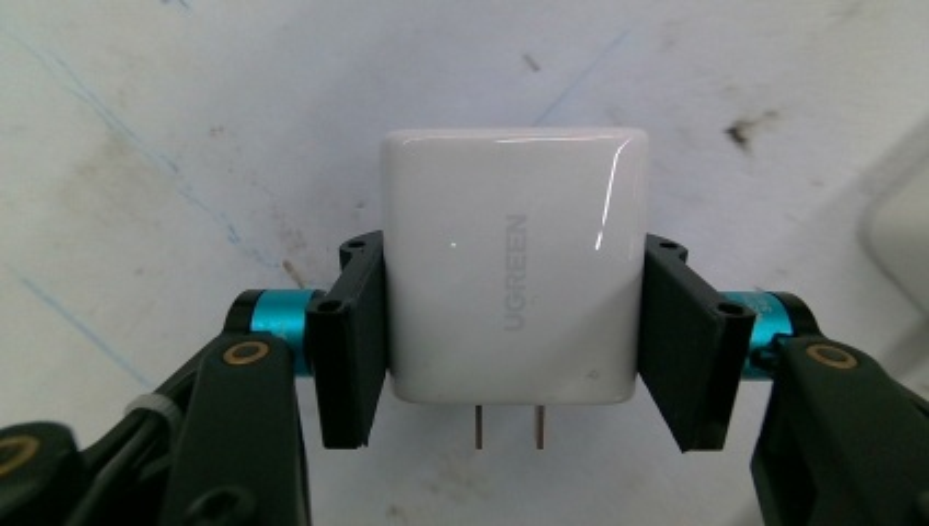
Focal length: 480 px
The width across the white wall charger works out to 2 inches.
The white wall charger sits 3 inches from the camera.
